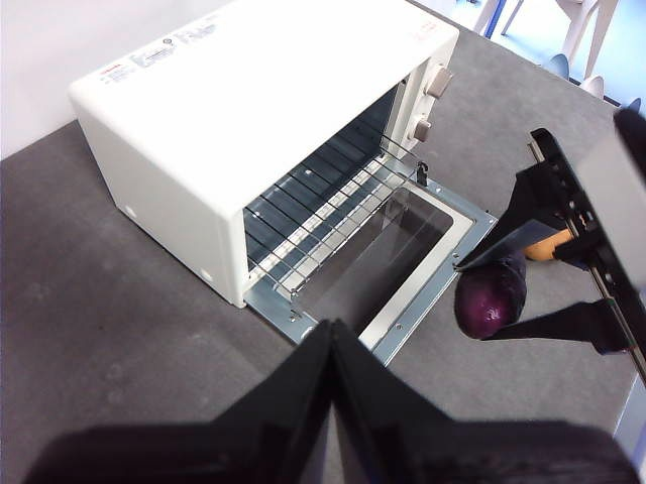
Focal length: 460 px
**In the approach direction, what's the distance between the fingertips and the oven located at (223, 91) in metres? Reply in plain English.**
It's 0.333 meters.

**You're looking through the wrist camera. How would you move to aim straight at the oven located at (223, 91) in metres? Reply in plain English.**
Approximately 0.098 meters left and 0.054 meters up.

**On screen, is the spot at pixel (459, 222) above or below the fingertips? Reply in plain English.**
The spot at pixel (459, 222) appears above the fingertips in the picture.

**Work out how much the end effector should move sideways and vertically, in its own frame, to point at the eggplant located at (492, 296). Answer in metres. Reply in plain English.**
Move 0.107 meters right and 0.070 meters down.

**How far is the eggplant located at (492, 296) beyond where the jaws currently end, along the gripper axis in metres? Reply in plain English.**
About 0.169 meters, forward only.

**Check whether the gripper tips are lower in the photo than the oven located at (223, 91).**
Yes.

